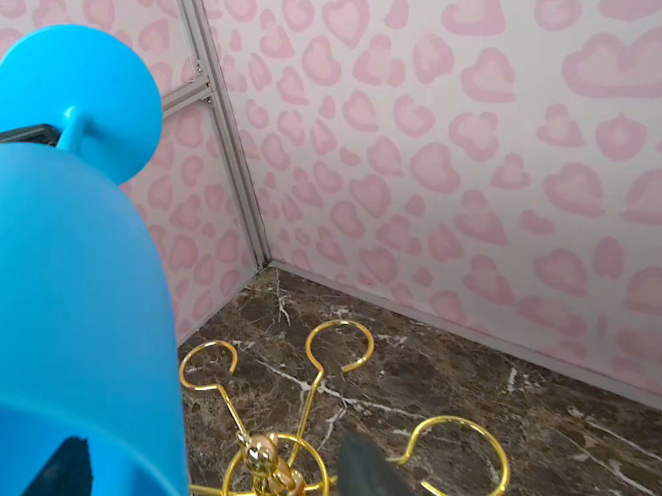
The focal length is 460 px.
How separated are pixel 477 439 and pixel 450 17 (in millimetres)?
480

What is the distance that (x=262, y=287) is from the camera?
93.6cm

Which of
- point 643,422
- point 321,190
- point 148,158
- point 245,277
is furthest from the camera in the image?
point 245,277

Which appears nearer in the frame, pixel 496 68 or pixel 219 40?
pixel 496 68

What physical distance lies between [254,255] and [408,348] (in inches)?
15.78

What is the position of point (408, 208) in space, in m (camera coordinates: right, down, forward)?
(0.109, -0.060, 0.755)

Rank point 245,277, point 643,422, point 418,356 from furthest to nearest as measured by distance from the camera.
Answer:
point 245,277, point 418,356, point 643,422

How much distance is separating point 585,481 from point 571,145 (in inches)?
13.37

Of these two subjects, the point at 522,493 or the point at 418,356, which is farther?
the point at 418,356

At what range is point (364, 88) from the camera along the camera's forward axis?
2.239 ft

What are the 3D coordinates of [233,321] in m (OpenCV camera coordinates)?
(-0.192, 0.131, 0.869)

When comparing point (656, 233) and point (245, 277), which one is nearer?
point (656, 233)

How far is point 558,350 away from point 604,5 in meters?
0.425

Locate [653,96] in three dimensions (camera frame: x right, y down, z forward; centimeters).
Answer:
(29.6, -14.2, 52.3)

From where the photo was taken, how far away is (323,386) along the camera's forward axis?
2.389 ft

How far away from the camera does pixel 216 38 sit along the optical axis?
0.784 meters

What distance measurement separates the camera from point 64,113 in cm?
17.0

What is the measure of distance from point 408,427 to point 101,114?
59.1 cm

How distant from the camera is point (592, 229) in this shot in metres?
0.624

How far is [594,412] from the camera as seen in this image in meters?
0.662

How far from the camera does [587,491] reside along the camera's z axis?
590 mm

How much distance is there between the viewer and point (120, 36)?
2.209 ft

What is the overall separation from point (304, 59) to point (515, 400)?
20.77 inches
